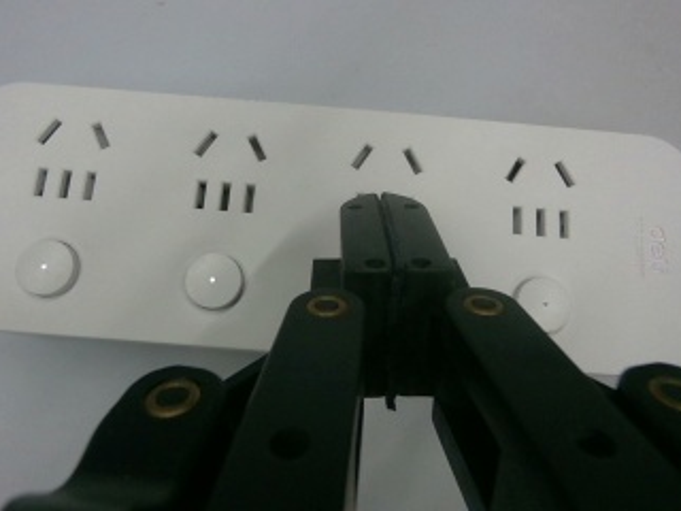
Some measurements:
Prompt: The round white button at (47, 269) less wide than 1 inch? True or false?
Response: True

